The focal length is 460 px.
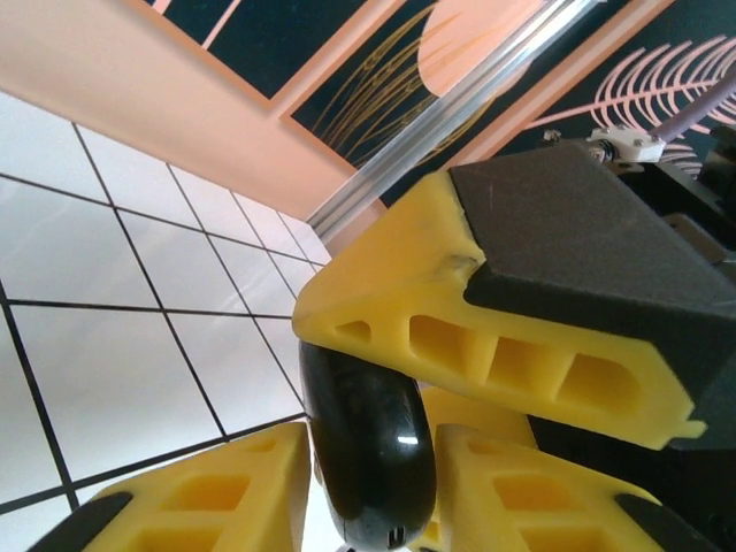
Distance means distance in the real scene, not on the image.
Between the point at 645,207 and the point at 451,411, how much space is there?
75 mm

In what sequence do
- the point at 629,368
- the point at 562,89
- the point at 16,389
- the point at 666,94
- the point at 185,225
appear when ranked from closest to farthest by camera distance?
the point at 629,368 < the point at 16,389 < the point at 185,225 < the point at 666,94 < the point at 562,89

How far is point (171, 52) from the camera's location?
41.7 centimetres

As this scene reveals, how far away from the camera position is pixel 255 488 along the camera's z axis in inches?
2.60

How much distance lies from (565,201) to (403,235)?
0.03 metres

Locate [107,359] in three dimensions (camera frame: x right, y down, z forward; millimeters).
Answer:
(-144, 45, 252)

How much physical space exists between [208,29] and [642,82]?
1.915ft

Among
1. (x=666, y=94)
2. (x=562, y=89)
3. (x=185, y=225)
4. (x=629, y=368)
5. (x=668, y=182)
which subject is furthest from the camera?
(x=562, y=89)

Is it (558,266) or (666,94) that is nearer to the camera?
(558,266)

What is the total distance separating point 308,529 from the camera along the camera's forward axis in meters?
0.29

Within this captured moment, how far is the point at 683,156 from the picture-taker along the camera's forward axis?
0.61 m

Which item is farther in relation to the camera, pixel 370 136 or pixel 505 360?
pixel 370 136

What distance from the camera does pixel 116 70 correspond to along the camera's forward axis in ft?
1.32

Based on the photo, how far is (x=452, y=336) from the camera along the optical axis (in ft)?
0.26

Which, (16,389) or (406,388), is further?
(16,389)

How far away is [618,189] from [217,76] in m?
0.47

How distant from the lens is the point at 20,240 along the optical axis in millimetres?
258

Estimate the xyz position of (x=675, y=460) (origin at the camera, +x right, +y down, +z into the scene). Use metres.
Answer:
(0.065, 0.038, 0.095)

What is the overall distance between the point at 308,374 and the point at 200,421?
0.22 meters

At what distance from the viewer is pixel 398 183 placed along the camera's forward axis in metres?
0.77

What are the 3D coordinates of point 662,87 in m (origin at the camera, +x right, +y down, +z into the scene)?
(0.415, -0.266, 0.628)

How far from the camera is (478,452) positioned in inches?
3.12

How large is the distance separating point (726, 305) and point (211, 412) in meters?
0.29
